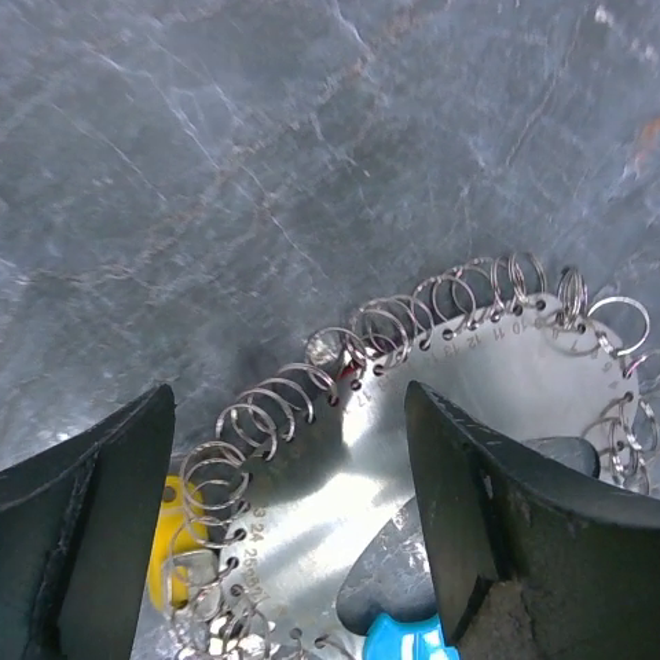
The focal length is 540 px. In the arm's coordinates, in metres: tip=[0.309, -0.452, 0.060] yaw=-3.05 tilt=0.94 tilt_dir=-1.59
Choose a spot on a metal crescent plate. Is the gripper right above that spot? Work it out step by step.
Metal crescent plate: at (532, 378)
Going straight down, the gripper lands at: (273, 391)
Offset right in the image ≈ 0.099 m
Offset up in the image ≈ 0.004 m
Image right, in the arm's axes = (cos(yaw), sin(yaw)) = (cos(-3.05), sin(-3.05)) = (-0.996, -0.091)
Image up, in the arm's axes = (-sin(yaw), cos(yaw)) = (0.091, -0.996)
Move = offset right × image right + offset up × image up = 0.099 × (-0.996, -0.091) + 0.004 × (0.091, -0.996) = (-0.098, -0.013) m
New position = tip + move = (0.309, -0.452) + (-0.098, -0.013) = (0.211, -0.465) m
Length of the move = √((-0.098)² + (-0.013)²) = 0.099 m
Lined up (within 0.02 m)? 0.099 ≥ 0.02, so no
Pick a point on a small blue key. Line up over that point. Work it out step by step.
Small blue key: at (392, 640)
Going straight down, the gripper lands at: (273, 391)
Offset right in the image ≈ 0.041 m
Offset up in the image ≈ -0.087 m
Image right, in the arm's axes = (cos(yaw), sin(yaw)) = (cos(-3.05), sin(-3.05)) = (-0.996, -0.091)
Image up, in the arm's axes = (-sin(yaw), cos(yaw)) = (0.091, -0.996)
Move = offset right × image right + offset up × image up = 0.041 × (-0.996, -0.091) + (-0.087) × (0.091, -0.996) = (-0.049, 0.083) m
New position = tip + move = (0.309, -0.452) + (-0.049, 0.083) = (0.260, -0.369) m
Length of the move = √((-0.049)² + 0.083²) = 0.096 m
Lined up before the move (within 0.02 m)? 0.096 ≥ 0.02, so no
